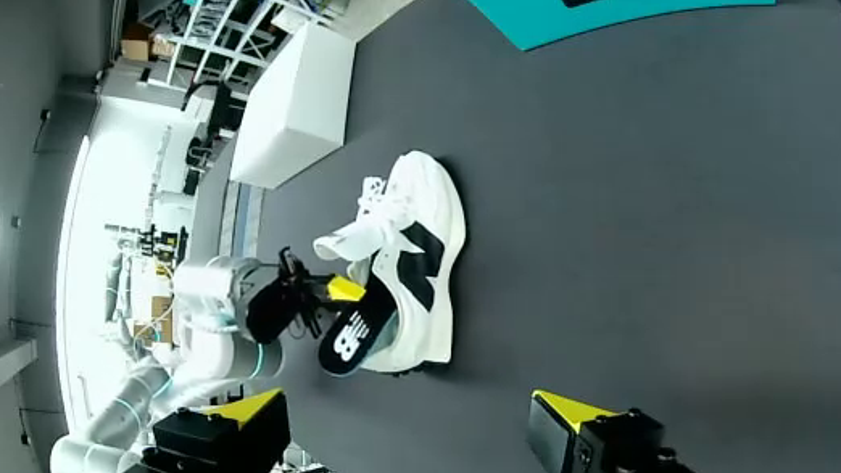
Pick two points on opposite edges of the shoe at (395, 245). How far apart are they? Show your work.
True size ≈ 25.5 cm
Opposite edges: (369, 179), (443, 362)
Apparent size = √((443 − 369)² + (362 − 179)²) = 197 px
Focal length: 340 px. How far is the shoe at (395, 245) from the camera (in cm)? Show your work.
Depth = focal length × true size ÷ apparent size = 340 × 25.5 ÷ 197 = 44.0 cm
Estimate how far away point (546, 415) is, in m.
0.090
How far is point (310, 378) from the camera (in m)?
0.686
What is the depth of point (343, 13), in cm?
255.1
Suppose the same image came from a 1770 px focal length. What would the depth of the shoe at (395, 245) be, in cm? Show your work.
Depth = focal length × true size ÷ apparent size = 1770 × 25.5 ÷ 197 = 229.1 cm
